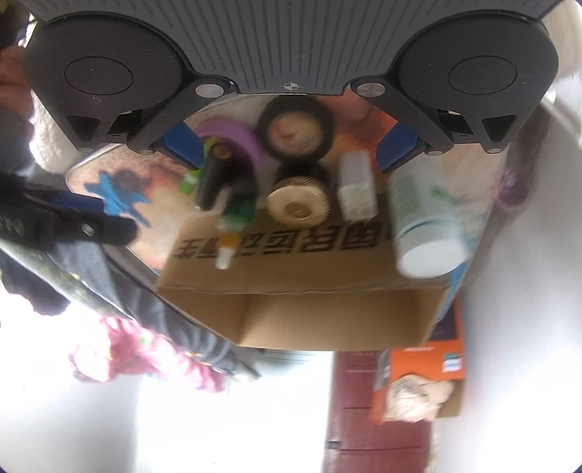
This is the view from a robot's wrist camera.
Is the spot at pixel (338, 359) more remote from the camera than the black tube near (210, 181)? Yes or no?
Yes
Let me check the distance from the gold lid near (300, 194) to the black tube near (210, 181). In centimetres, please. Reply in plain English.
I get 7.6 cm.
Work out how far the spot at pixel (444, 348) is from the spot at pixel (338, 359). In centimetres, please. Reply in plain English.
The distance is about 99.5 cm.
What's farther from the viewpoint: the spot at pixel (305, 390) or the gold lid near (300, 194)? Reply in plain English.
The spot at pixel (305, 390) is further.
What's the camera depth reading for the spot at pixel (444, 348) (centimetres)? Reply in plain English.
Looks like 113.7 cm.
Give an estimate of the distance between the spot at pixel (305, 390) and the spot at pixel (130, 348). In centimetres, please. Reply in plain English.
About 152.0 cm apart.
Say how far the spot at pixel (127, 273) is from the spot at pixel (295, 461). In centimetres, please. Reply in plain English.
~189.1 cm
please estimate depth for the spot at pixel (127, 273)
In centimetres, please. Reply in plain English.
52.0 cm or so.
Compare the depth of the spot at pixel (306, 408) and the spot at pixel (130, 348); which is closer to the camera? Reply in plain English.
The spot at pixel (130, 348) is closest.
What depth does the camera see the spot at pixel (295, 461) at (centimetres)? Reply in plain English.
Close to 147.5 cm.
